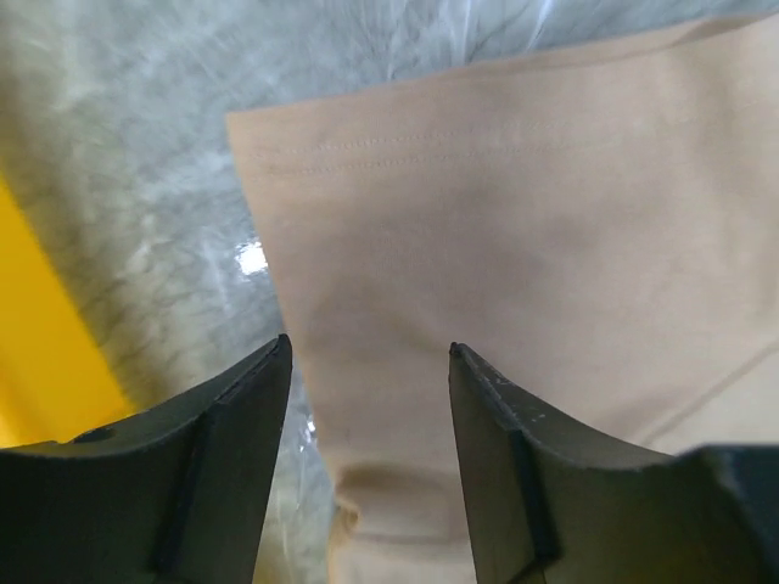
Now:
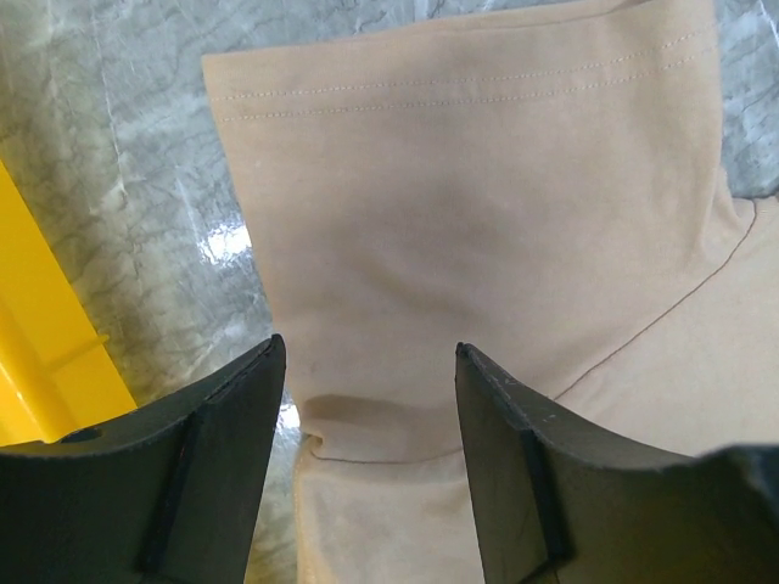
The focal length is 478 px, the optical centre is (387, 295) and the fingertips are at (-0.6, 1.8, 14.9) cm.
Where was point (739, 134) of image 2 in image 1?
out of view
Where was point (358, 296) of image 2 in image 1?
[393, 359]
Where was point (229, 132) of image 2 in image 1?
[255, 191]
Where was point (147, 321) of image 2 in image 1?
[176, 385]
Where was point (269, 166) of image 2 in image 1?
[297, 225]
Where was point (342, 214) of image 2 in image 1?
[375, 274]
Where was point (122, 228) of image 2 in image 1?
[147, 291]
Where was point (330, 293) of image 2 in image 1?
[364, 357]
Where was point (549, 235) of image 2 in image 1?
[602, 290]
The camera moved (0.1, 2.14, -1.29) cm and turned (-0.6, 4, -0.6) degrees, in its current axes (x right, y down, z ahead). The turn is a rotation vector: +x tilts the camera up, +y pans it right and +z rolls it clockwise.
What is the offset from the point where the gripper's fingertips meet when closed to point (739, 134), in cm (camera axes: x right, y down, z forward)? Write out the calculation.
In image 1: out of view, so can't triangulate
Estimated depth: about 18.4 cm
Right of the camera: about 13.7 cm
Down from the camera: about -6.3 cm
From the fingertips = (right, down, depth) - fingertips = (13.7, -6.3, 18.4) - (-0.6, 1.8, 14.9) = (14.3, -8.1, 3.5) cm
Between the fingers? no
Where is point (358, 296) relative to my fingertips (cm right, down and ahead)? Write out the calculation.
In image 1: (393, 359)
Lens distortion: small
With the camera's turn undone = (393, 359) rotated by (0.6, -4, 0.6) degrees = (359, 354)
Parallax in y = 354 - 296 = 58 px
Pixels from centre = 354 - 295 = 59 px
Depth = (focal length * move down - pixels from centre * move ahead) / parallax = (478 * 2.14 - 59 * (-1.29)) / 58 = (1022.92 - (-76.11)) / 58 = 1099.03 / 58 = 18.9 cm
Right of the camera = (x - centre x) * depth / focal length = (358 - 387) * 18.9 / 478 = -1.1 cm
Down from the camera = (y - centre y) * depth / focal length = (296 - 295) * 18.9 / 478 = 0.0 cm
From the fingertips = (right, down, depth) - fingertips = (-1.1, 0.0, 18.9) - (-0.6, 1.8, 14.9) = (-0.5, -1.8, 4.0) cm
Between the fingers? no
